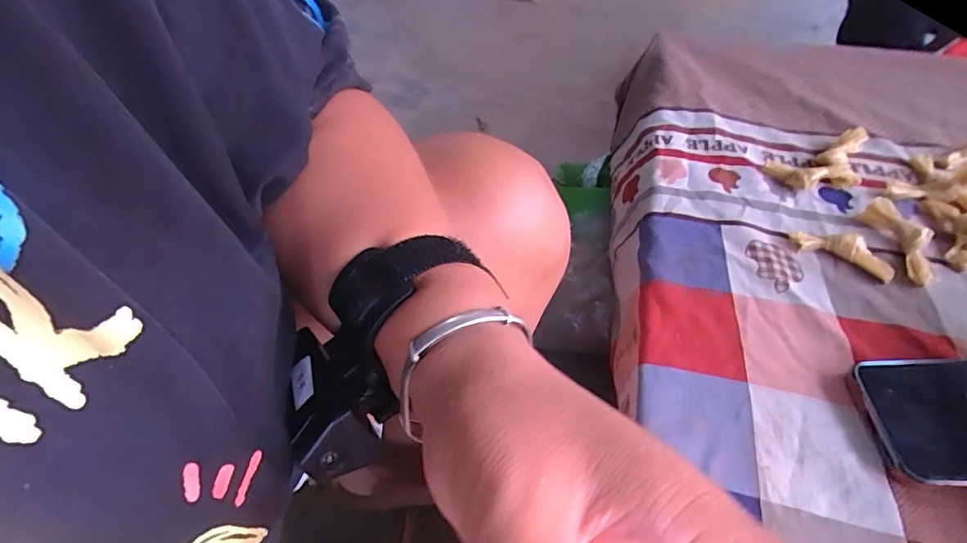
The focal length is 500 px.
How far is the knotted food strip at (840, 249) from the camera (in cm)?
41.1
